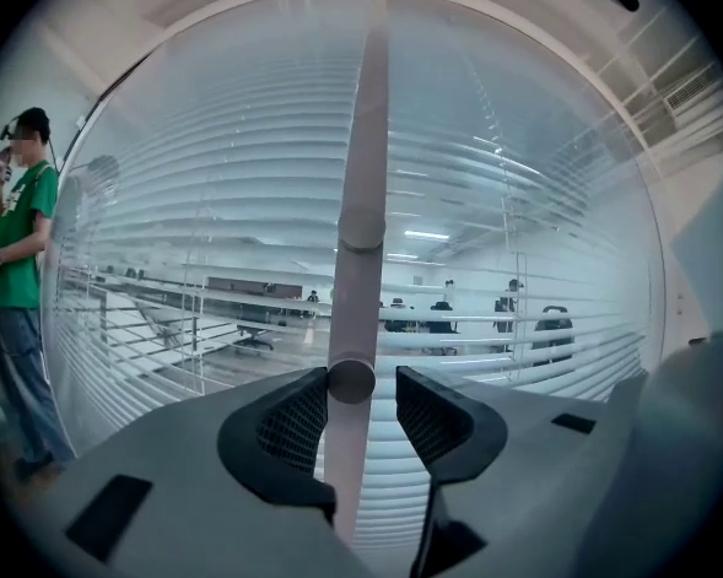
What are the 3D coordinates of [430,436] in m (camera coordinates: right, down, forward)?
(0.029, 0.063, 0.065)

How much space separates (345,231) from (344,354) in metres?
0.07

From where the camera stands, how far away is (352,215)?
0.11 meters

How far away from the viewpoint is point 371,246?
11.0 cm

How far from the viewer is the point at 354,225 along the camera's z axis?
0.362ft

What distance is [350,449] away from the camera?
101 mm

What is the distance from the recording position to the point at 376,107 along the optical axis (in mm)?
120

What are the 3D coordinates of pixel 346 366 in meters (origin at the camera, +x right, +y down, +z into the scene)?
(-0.008, 0.041, 0.095)

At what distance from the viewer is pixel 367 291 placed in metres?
0.10

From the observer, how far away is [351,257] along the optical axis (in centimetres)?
11.1

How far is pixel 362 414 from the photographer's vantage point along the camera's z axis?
102 mm
